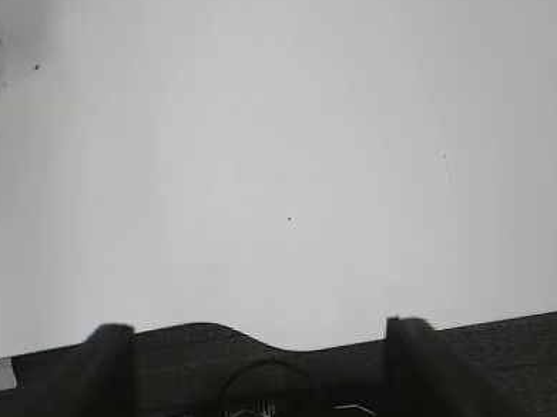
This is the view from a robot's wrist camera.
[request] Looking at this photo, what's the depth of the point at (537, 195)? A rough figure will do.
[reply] 329 millimeters
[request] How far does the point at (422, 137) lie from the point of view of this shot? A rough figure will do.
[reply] 346 millimeters
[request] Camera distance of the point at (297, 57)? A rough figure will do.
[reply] 369 millimeters
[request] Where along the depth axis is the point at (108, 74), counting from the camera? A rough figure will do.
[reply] 398 millimeters
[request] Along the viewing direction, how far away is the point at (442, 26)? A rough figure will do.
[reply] 351 millimeters
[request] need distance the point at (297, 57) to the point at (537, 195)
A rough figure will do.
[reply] 139 millimeters
